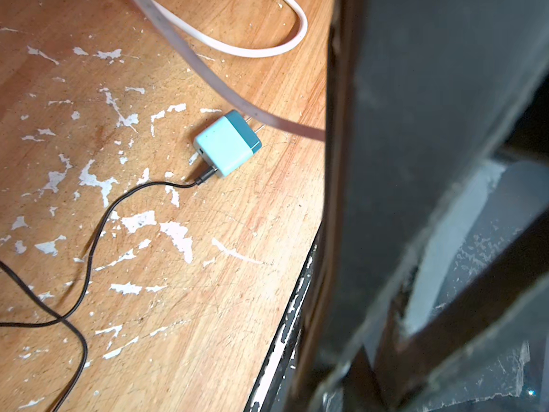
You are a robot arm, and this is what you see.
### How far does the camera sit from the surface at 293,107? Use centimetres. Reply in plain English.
The distance from the camera to the surface at 293,107 is 34.2 centimetres.

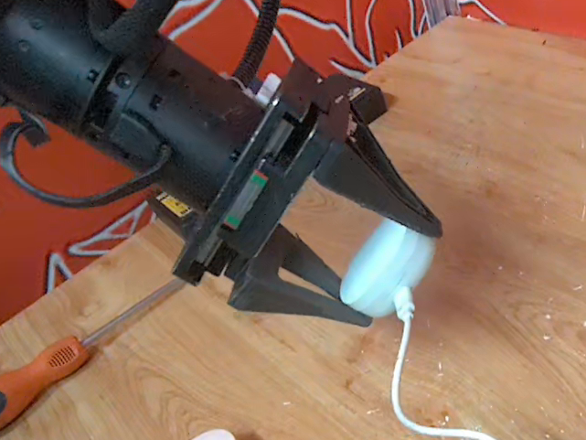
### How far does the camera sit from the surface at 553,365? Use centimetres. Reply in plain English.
The distance from the camera to the surface at 553,365 is 36.3 centimetres.

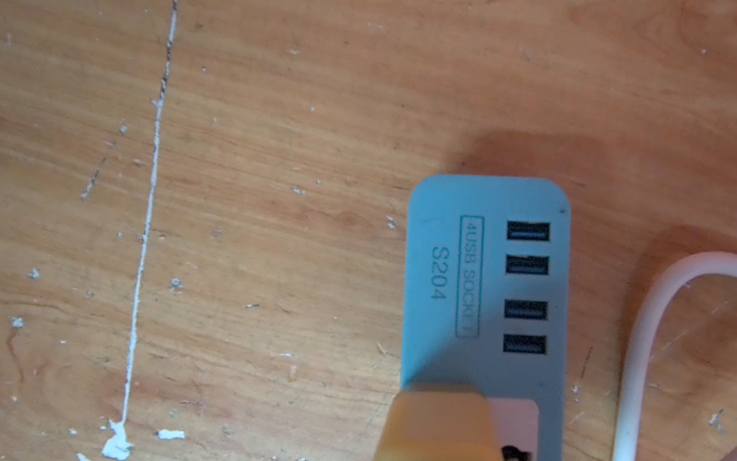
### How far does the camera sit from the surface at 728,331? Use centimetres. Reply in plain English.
The distance from the camera to the surface at 728,331 is 12.5 centimetres.

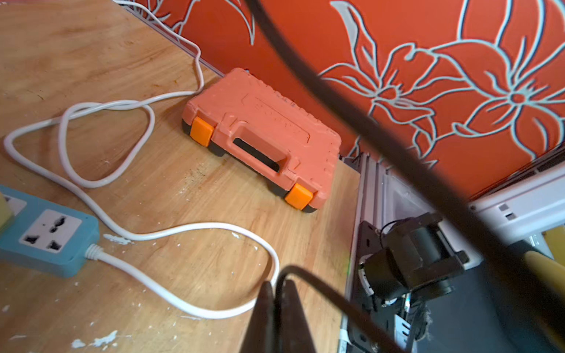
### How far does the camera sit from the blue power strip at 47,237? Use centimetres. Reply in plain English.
The distance from the camera to the blue power strip at 47,237 is 22.8 centimetres.

